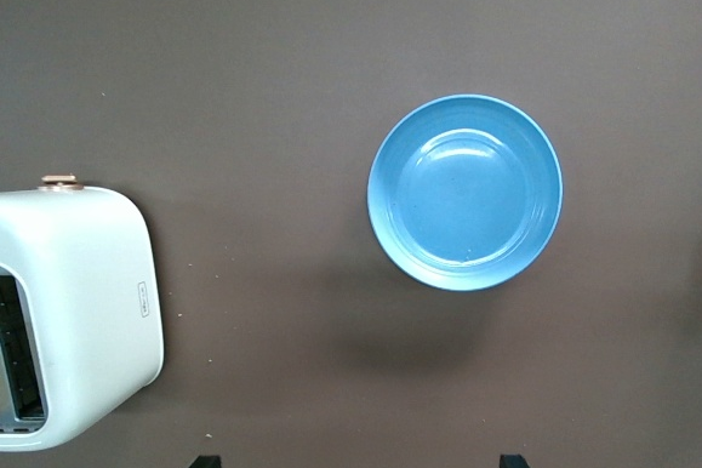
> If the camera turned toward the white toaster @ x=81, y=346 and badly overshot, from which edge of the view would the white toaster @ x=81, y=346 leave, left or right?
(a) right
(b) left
(a)
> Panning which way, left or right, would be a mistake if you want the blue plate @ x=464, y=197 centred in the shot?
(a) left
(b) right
(a)
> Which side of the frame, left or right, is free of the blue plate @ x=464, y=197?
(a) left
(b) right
(a)
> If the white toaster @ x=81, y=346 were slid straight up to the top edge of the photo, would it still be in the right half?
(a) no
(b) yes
(a)
